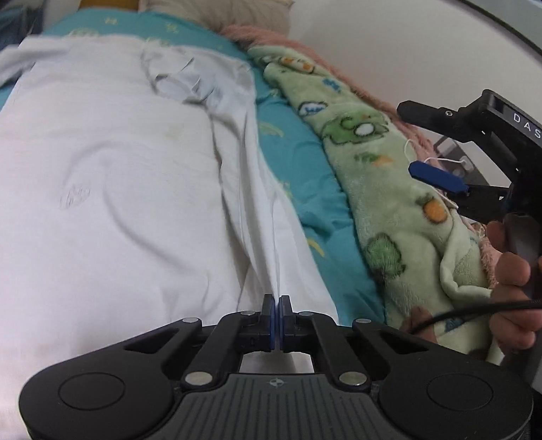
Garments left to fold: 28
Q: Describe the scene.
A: A white garment is spread out over teal bedding, with part of it pinched by a black gripper at the bottom. A pale green patterned cloth is bunched up alongside it. Another black gripper and some fingers are visible at the right edge.
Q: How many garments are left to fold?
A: There are 28 garments left to fold.
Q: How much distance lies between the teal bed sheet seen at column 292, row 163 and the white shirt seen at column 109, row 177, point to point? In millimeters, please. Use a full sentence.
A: The estimated distance from the white shirt seen at column 109, row 177 to the teal bed sheet seen at column 292, row 163 is 332 millimeters.
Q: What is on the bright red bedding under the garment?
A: The bedding under the garment is teal, not red, and a white garment lies on it.
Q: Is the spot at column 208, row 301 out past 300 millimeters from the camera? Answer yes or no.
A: No.
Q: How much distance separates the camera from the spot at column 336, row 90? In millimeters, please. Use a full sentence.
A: Along the camera's viewing axis, the spot at column 336, row 90 is 661 millimeters out.
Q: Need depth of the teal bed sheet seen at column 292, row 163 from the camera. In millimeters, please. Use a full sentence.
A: The camera is separated from the teal bed sheet seen at column 292, row 163 by 465 millimeters.
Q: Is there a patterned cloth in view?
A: Yes, there is.
